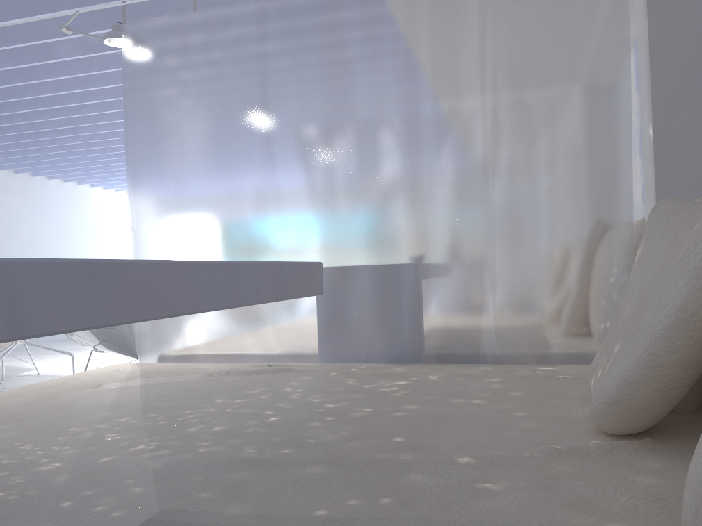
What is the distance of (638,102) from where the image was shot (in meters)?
3.29

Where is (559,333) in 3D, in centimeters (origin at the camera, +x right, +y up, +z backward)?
(73, -25, -217)

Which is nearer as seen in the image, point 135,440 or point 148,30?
point 135,440

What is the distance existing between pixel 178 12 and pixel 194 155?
23.6 inches

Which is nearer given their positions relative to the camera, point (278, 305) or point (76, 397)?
point (76, 397)

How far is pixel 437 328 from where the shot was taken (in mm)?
2279

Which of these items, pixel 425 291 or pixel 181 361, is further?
pixel 181 361

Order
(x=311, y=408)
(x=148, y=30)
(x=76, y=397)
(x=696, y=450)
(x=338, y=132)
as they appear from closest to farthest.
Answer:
(x=696, y=450) → (x=311, y=408) → (x=76, y=397) → (x=338, y=132) → (x=148, y=30)

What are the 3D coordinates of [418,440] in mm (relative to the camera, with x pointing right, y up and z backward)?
(127, -337, -1167)

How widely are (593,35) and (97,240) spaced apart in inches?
425

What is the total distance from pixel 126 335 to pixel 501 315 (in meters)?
2.64

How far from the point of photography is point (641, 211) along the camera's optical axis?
3348mm

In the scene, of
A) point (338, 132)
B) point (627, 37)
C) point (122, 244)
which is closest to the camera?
point (627, 37)

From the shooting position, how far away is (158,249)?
2.60m

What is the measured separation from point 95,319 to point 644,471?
824 millimetres

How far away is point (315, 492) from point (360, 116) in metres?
1.71

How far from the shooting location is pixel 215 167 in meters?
2.52

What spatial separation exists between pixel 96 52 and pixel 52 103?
1702 mm

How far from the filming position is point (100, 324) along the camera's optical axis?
0.58 metres

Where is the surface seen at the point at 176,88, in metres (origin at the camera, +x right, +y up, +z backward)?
(-0.72, 0.73, -2.56)

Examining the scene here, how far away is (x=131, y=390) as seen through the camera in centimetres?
179

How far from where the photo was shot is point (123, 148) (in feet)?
27.1

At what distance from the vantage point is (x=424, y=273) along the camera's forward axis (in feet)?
7.56
